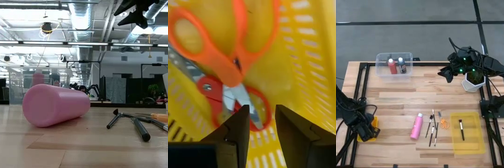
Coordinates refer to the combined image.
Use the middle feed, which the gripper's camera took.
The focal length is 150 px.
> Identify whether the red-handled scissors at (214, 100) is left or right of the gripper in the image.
left
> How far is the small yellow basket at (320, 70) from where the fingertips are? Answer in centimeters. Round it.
Around 5 centimeters to the small yellow basket at (320, 70).
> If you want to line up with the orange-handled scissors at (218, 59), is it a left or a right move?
I'd say left.
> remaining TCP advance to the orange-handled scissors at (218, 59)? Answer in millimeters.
17 millimeters more.
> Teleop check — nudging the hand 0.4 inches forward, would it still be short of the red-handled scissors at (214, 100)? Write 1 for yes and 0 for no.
1
